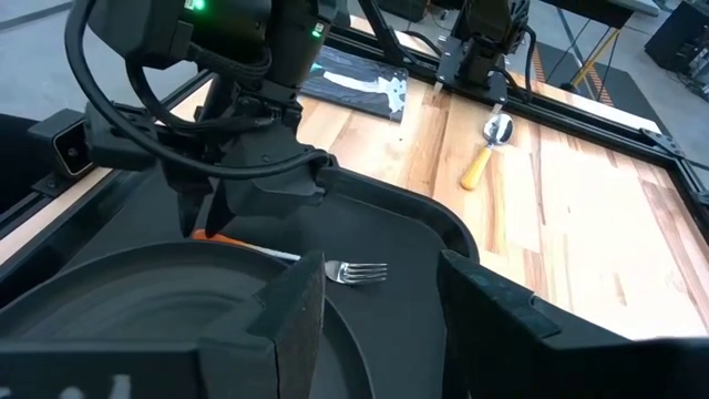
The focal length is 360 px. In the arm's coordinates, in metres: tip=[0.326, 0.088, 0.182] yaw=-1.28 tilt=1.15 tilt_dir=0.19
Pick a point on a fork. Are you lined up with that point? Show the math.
Fork: pixel (348, 273)
Going straight down, the gripper lands: below the picture
Offset right in the picture ≈ 0.029 m
Offset up in the picture ≈ 0.122 m
Picture right, in the arm's axes = (cos(yaw), sin(yaw)) = (cos(-1.28), sin(-1.28)) = (0.287, -0.958)
Picture up, in the arm's axes = (-sin(yaw), cos(yaw)) = (0.958, 0.287)
Move = offset right × picture right + offset up × picture up = 0.029 × (0.287, -0.958) + 0.122 × (0.958, 0.287) = (0.125, 0.007) m
Goal = tip + move = (0.326, 0.088) + (0.125, 0.007) = (0.451, 0.095) m
Distance to move = √(0.125² + 0.007²) = 0.125 m
Lined up (within 0.02 m)? 0.125 ≥ 0.02, so no
